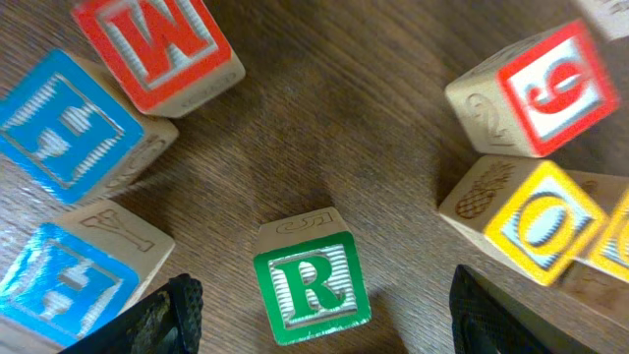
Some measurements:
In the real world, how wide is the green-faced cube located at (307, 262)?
3.0 cm
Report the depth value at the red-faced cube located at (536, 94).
9.3 cm
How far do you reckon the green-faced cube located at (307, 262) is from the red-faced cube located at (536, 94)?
8.4 cm
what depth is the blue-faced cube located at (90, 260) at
8.8 cm
